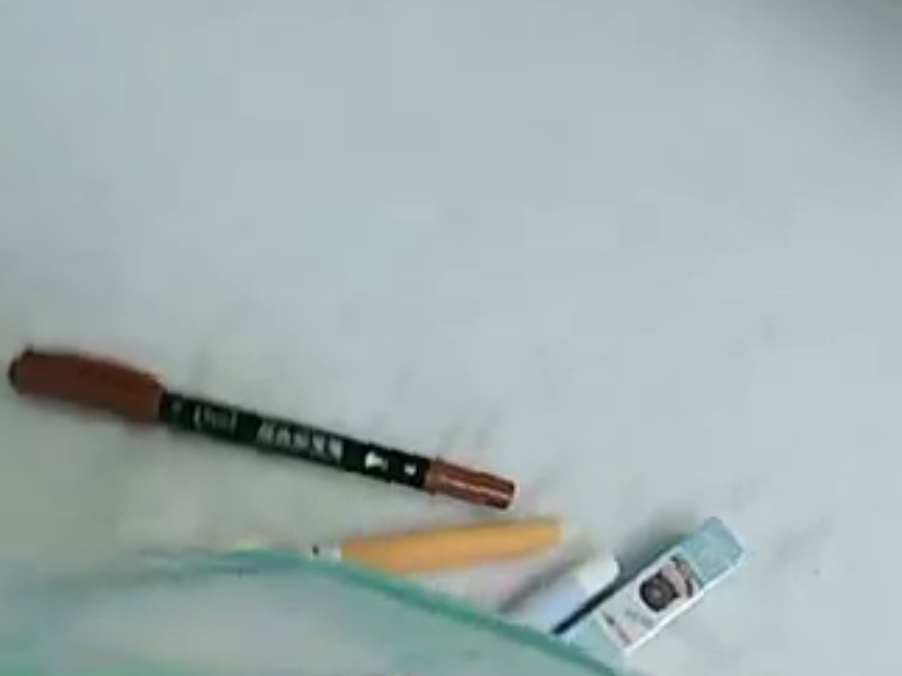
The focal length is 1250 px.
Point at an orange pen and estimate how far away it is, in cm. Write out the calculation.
Location: (451, 546)
Edge pixels: (339, 559), (562, 537)
Apparent span = √((562 - 339)² + (559 - 537)²) = 224 px
True span ≈ 6.4 cm
Depth = focal length · true span / apparent span = 1250 · 6.4 / 224 = 35.7 cm
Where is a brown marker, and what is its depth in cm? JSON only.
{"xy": [261, 434], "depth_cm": 34.7}
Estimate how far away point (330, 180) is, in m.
0.387
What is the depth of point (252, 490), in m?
0.348
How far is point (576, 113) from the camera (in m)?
0.415
